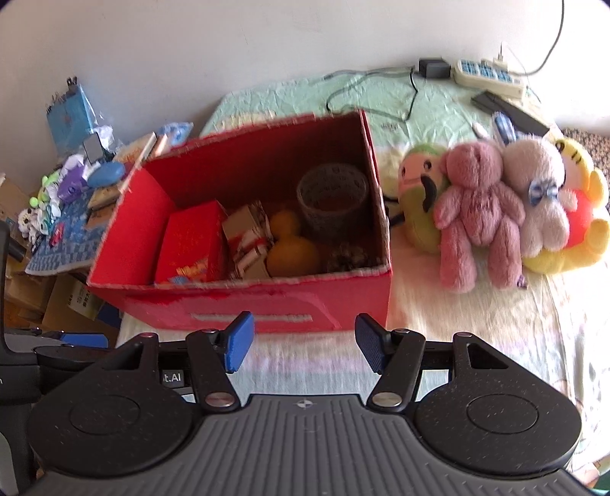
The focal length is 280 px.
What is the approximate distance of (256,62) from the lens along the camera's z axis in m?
0.566

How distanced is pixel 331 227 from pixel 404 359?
240 millimetres

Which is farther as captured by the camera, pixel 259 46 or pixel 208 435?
pixel 259 46

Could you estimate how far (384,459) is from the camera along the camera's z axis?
0.039m

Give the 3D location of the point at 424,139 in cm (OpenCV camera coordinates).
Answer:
(18.9, -17.2, 40.5)

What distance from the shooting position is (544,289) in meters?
0.242

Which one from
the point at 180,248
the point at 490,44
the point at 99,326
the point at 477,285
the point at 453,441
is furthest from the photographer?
the point at 99,326

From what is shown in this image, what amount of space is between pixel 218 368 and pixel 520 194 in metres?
0.294

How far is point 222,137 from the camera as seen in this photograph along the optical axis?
29.9 centimetres

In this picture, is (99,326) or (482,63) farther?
(99,326)

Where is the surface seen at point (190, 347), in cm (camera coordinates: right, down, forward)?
(-3.7, 3.2, 8.1)

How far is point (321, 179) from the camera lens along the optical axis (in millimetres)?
345

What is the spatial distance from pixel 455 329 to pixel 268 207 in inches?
11.05

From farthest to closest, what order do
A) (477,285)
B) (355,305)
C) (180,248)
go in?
(180,248)
(477,285)
(355,305)

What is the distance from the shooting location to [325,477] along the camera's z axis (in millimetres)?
36

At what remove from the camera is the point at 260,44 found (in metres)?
0.526

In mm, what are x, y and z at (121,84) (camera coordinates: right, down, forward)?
(-524, -461, 582)

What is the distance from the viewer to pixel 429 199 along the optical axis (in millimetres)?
257

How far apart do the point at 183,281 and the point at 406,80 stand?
0.574 meters

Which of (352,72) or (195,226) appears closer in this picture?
(195,226)

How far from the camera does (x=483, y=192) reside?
234 mm

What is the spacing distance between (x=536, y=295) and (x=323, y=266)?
25.8 cm

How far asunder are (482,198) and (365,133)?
128 millimetres
